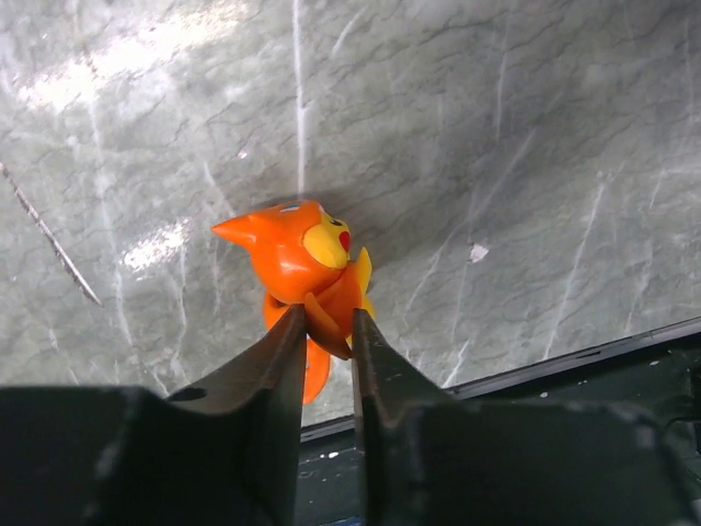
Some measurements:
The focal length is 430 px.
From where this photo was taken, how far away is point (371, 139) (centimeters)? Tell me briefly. Estimated at 16.8cm.
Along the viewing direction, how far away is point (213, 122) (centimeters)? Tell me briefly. That's 16.3cm.
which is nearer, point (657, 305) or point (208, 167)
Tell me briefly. Point (208, 167) sits closer.
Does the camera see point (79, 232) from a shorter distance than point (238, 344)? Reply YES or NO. YES.
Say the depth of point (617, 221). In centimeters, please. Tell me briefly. The depth is 18.6cm.
